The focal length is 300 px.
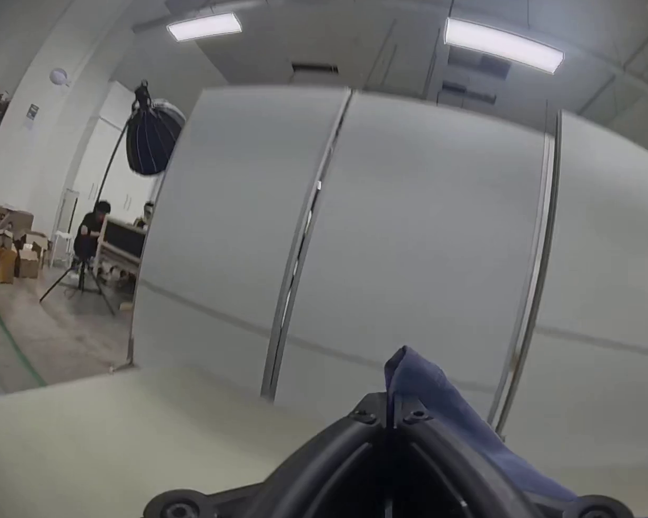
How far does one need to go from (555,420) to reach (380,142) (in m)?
1.519

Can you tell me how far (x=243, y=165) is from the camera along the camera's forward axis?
1.451m

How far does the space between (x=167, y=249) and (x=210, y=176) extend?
17.81 inches

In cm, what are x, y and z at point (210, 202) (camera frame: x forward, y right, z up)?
(148.0, -59.5, 28.8)

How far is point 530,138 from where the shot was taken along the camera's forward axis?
1.097 meters

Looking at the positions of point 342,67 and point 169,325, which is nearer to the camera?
point 169,325

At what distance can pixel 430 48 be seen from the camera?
4588 millimetres

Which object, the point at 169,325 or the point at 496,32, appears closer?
the point at 169,325

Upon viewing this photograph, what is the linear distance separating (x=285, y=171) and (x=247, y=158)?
0.241 metres

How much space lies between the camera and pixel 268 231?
136.4cm

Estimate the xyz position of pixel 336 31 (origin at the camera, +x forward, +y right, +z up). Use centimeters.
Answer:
(492.3, -0.4, 453.8)

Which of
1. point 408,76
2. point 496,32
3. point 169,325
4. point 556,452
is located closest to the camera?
point 556,452

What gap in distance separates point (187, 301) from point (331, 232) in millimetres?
824

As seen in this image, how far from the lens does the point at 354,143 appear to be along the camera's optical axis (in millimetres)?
1320

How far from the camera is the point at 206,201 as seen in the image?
58.58 inches

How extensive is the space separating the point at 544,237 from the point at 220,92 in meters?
1.905

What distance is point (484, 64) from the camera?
4458 millimetres

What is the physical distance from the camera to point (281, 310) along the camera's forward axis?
130.7 centimetres

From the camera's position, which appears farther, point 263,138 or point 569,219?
point 263,138

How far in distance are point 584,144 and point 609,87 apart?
493.8cm

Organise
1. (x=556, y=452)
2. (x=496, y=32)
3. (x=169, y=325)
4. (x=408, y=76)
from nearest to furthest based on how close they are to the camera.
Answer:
(x=556, y=452), (x=169, y=325), (x=496, y=32), (x=408, y=76)

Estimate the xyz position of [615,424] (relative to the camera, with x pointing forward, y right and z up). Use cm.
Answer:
(79.8, 135.7, -83.0)

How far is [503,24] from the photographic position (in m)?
2.543
